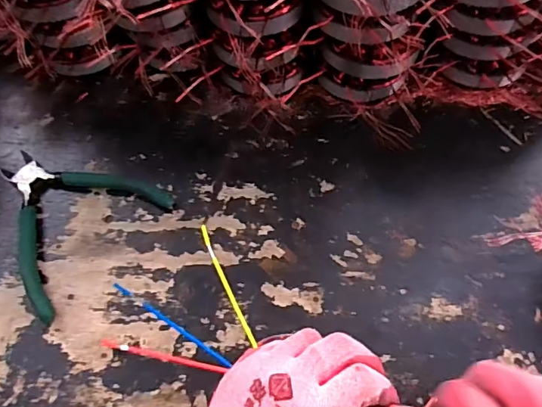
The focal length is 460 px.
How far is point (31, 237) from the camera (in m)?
0.376
